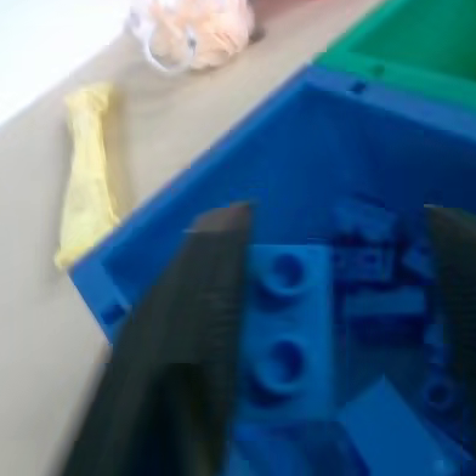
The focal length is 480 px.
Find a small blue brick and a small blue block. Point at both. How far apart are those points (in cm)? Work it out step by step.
Small blue brick: at (360, 219), depth ≈ 21.4 cm
Small blue block: at (289, 321), depth ≈ 9.2 cm
Offset across the image ≈ 3.0 cm
Depth offset = 21.4 − 9.2 = 12.2 cm
Total distance = √(offset across the image² + depth offset²) = √(3.0² + 12.2²) = 12.6 cm
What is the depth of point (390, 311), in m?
0.190
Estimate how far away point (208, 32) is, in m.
0.374
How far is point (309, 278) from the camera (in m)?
0.095
